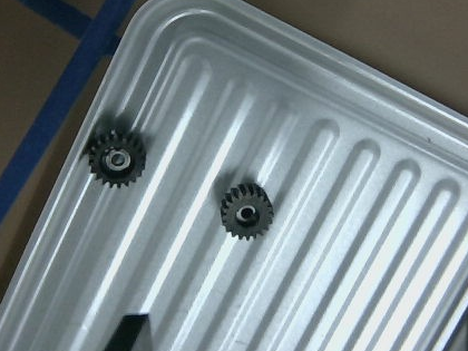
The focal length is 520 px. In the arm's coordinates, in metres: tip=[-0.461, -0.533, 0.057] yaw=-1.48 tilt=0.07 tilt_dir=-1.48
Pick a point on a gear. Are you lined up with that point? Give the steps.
Gear: at (246, 208)
Going straight down, the gripper lands at: (284, 253)
Gap right in the picture ≈ -0.016 m
Gap up in the picture ≈ 0.023 m
Picture right, in the arm's axes = (cos(yaw), sin(yaw)) = (cos(-1.48), sin(-1.48)) = (0.091, -0.996)
Picture up, in the arm's axes = (-sin(yaw), cos(yaw)) = (0.996, 0.091)
Move = gap right · picture right + gap up · picture up = -0.016 · (0.091, -0.996) + 0.023 · (0.996, 0.091) = (0.021, 0.018) m
Goal = tip + move = (-0.461, -0.533) + (0.021, 0.018) = (-0.440, -0.515) m
Distance to move = √(0.021² + 0.018²) = 0.028 m
Lined up (within 0.02 m)? 0.028 ≥ 0.02, so no
